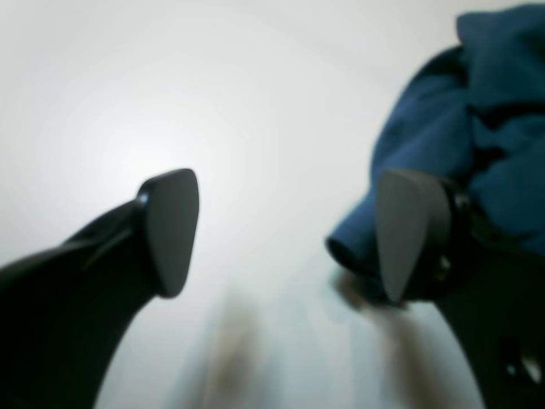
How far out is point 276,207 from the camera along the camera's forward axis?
0.17 meters

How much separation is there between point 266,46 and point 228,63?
3.2 cm

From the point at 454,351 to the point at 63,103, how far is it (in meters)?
0.25

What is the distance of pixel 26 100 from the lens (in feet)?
0.61

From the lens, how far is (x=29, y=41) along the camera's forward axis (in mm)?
202

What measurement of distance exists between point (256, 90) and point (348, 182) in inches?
3.35

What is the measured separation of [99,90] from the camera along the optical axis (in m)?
0.19

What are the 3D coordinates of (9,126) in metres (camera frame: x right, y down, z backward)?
(-0.145, -0.043, -0.177)

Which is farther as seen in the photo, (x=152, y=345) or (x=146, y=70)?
(x=146, y=70)

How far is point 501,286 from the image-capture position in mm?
61

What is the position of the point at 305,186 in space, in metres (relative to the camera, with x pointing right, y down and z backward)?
(0.020, -0.010, -0.180)

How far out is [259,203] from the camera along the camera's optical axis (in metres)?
0.17

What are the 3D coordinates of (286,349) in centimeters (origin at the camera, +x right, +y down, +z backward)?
(0.7, 6.8, -14.4)

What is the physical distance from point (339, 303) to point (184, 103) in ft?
0.49

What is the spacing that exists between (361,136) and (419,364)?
13.4 centimetres

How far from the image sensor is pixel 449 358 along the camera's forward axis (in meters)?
0.15

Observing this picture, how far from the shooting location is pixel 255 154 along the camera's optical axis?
0.18 m

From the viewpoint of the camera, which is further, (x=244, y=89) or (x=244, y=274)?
(x=244, y=89)

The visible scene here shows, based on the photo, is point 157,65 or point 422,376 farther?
point 157,65

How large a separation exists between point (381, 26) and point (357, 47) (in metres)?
0.03

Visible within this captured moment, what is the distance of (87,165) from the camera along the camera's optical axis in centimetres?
17.3
